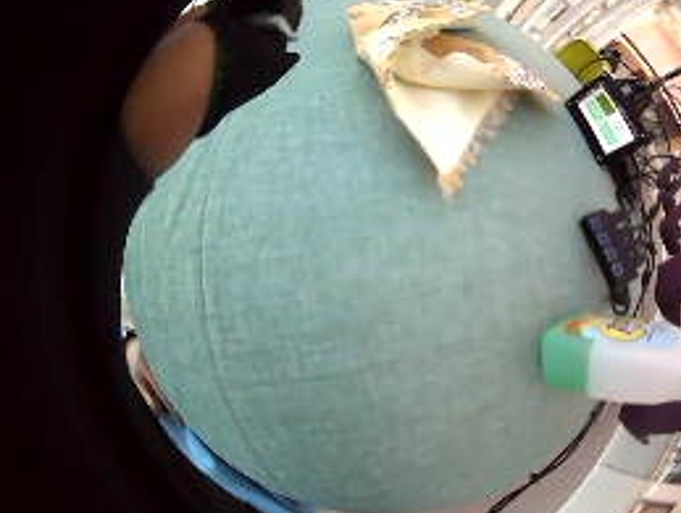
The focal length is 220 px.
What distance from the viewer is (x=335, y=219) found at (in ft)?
0.44

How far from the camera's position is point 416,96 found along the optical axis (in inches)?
5.57

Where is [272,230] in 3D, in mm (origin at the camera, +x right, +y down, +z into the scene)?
(-44, -15, 134)

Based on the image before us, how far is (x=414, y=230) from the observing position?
0.432 ft

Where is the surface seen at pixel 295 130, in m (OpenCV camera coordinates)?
(-0.041, -0.090, 0.145)

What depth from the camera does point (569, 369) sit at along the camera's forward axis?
0.232ft

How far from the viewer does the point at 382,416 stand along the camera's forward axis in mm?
116

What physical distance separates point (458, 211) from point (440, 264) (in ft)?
0.14

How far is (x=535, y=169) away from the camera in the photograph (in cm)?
13.2

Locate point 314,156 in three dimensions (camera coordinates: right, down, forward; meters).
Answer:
(-0.022, -0.066, 0.140)

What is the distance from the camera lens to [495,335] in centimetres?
11.9

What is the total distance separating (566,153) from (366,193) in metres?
0.26

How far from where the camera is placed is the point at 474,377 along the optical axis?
0.12 meters

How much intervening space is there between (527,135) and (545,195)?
0.248 feet

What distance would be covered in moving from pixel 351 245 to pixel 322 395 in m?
0.10

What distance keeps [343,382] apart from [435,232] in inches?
4.47

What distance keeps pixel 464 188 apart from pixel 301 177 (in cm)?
11.7

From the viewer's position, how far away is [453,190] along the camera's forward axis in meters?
0.13
